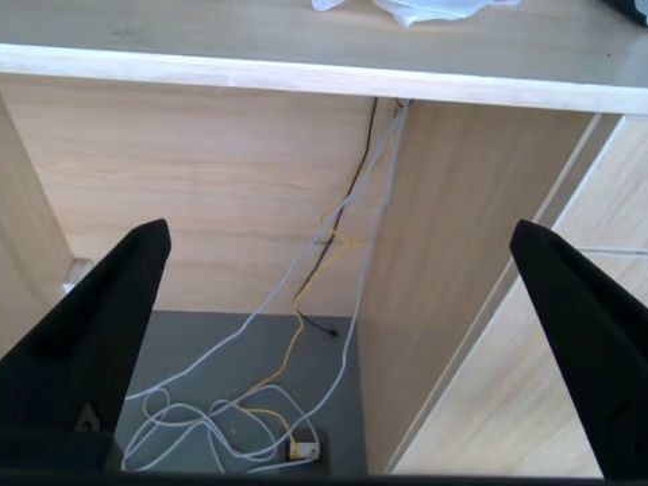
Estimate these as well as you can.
distance from camera to pixel (307, 242) (cm): 110
pixel (270, 259) vs pixel (451, 327) depth delta (cm): 55
pixel (374, 316) range from camera (cm): 106
how much farther pixel (392, 284) is than pixel (262, 83) (cm): 63
pixel (388, 180) distance from viewpoint (cm): 95
